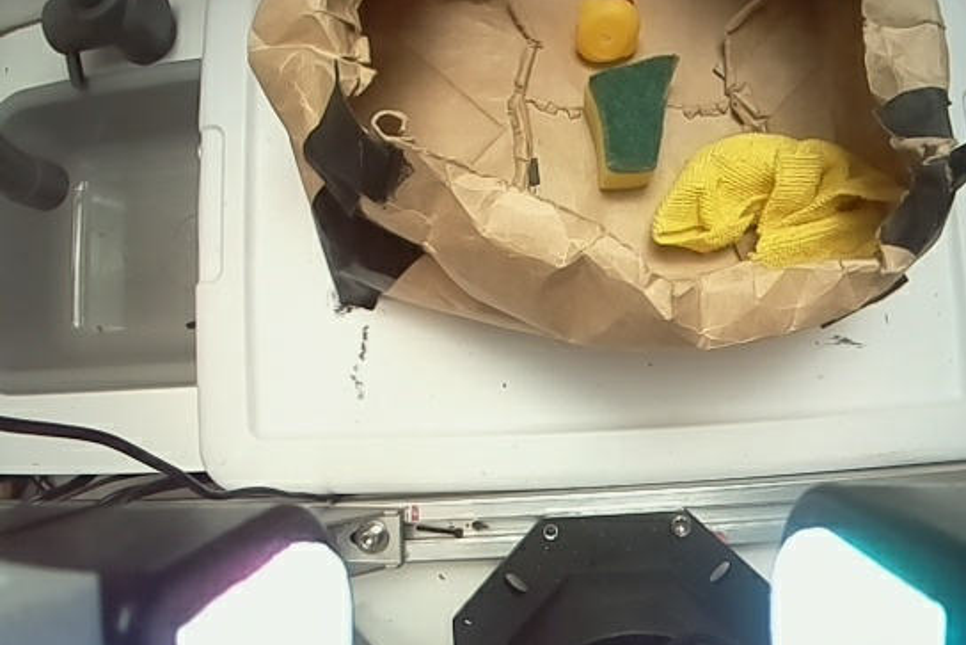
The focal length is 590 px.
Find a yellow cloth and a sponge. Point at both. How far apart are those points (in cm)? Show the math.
Yellow cloth: at (712, 199), depth ≈ 27.0 cm
Sponge: at (625, 96), depth ≈ 28.5 cm
Gap in the image plane ≈ 6.6 cm
Depth gap = 28.5 - 27.0 = 1.5 cm
Straight-line distance = sqrt(gap in the image plane^2 + depth gap^2) = sqrt(6.6^2 + 1.5^2) = 6.8 cm
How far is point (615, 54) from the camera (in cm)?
29.7
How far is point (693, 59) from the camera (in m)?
0.302
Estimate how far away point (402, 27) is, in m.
0.308
